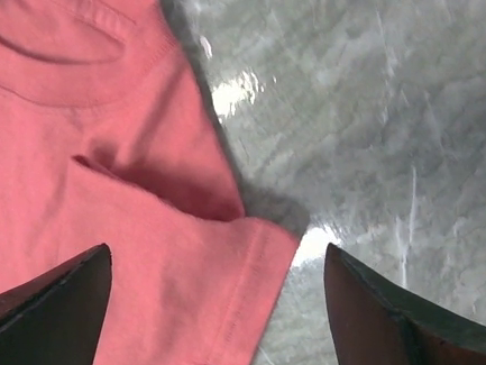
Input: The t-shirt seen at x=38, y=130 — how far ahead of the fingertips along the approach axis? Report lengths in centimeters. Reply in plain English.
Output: Counting only the direction the gripper points, the t-shirt seen at x=38, y=130 is ahead of the jaw tips by 9.3 centimeters.
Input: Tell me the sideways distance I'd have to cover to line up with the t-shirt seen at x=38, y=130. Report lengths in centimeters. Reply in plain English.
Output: The arm's lateral step to align the jaws with the t-shirt seen at x=38, y=130 is 9.6 centimeters left.
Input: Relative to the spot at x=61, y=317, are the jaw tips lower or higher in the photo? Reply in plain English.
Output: The jaw tips are higher in the photo.
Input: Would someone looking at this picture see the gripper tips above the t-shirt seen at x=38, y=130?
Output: No.
